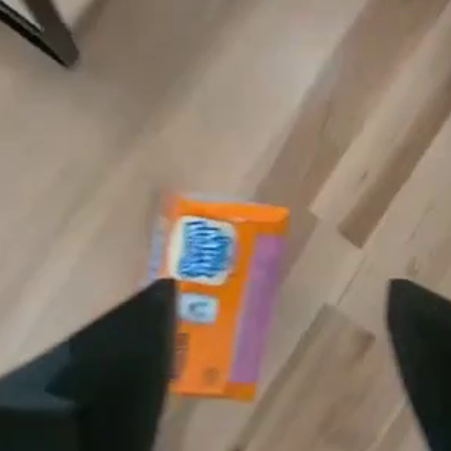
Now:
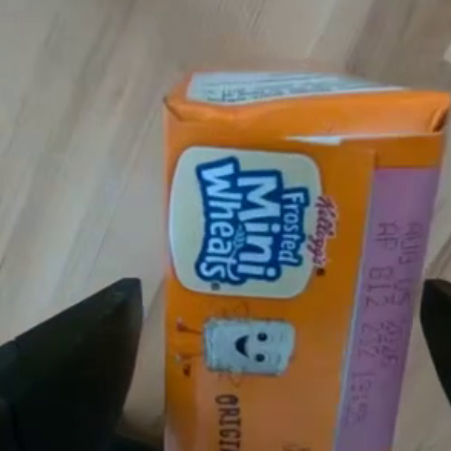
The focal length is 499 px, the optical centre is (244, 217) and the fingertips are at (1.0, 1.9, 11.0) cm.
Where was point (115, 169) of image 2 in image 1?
[88, 253]
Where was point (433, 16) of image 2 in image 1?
[303, 188]
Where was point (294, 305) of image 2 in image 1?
[219, 289]
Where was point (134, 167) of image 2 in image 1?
[102, 251]
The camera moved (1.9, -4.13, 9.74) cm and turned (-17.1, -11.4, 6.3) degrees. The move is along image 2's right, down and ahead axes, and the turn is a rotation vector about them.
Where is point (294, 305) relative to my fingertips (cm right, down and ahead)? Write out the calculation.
Match in image 1: (219, 289)
Lens distortion: small
Without the rotation = (219, 289) rotated by (17.1, 11.4, -6.3) degrees = (319, 135)
Disparity in y = 135 − 305 = -170 px
Pixels from centre = 135 − 217 = -82 px
Depth = (focal length × move down − pixels from centre × move ahead) / disparity = (499 × (-4.13) − (-82) × 9.74) / (-170) = (-2060.87 − (-798.68)) / (-170) = -1262.19 / (-170) = 7.4 cm
Right of the camera = (x − centre x) × depth / focal length = (294 − 244) × 7.4 / 499 = 0.7 cm
Down from the camera = (y − centre y) × depth / focal length = (305 − 217) × 7.4 / 499 = 1.3 cm
Offset = (right, down, depth) − fingertips = (0.7, 1.3, 7.4) − (1.0, 1.9, 11.0) = (-0.3, -0.6, -3.6) cm
Between the fingers? maybe
